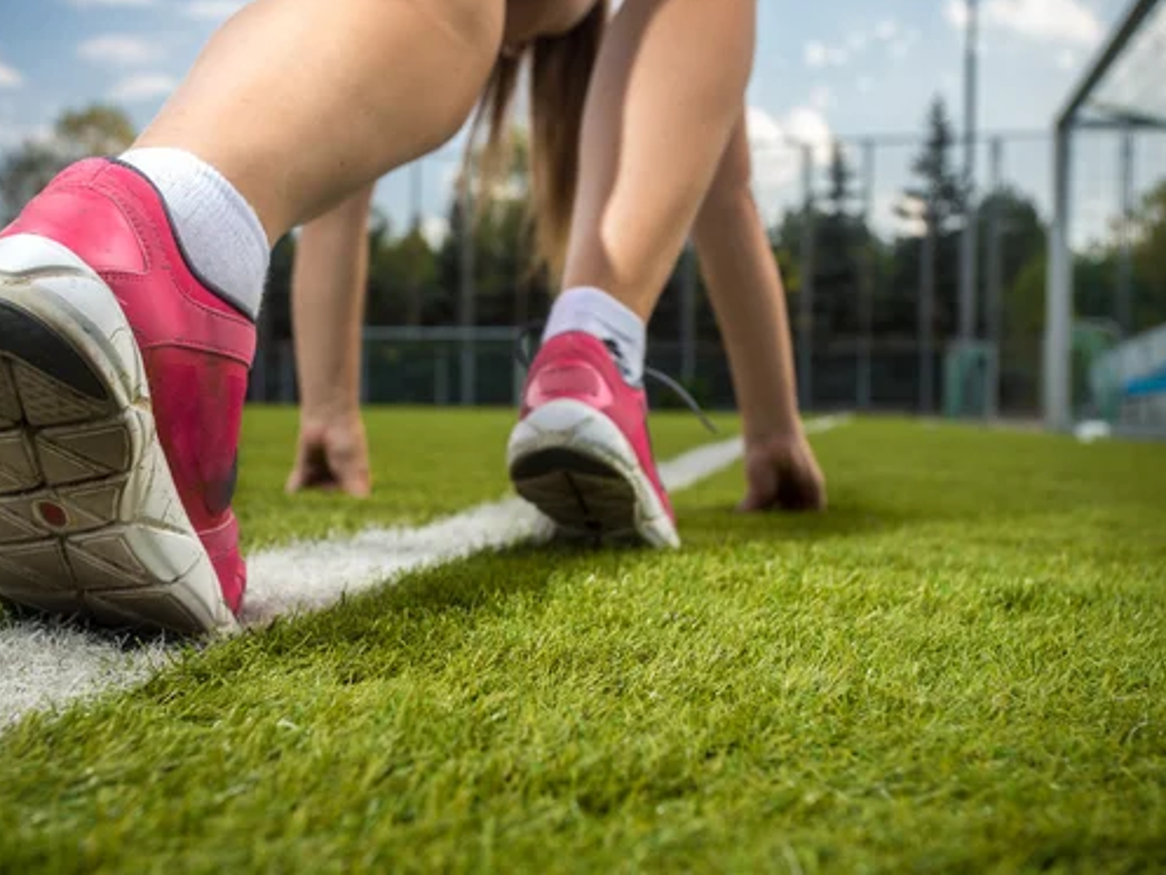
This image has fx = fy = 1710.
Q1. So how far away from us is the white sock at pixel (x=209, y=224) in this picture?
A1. I'd say 0.808 metres.

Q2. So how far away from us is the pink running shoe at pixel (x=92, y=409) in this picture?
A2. I'd say 0.748 metres.

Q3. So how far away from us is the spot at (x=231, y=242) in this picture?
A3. I'd say 0.821 metres.

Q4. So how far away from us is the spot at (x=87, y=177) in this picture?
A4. I'd say 0.791 metres.

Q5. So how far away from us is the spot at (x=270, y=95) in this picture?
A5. I'd say 0.844 metres.

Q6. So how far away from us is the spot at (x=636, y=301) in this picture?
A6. I'd say 1.091 metres.

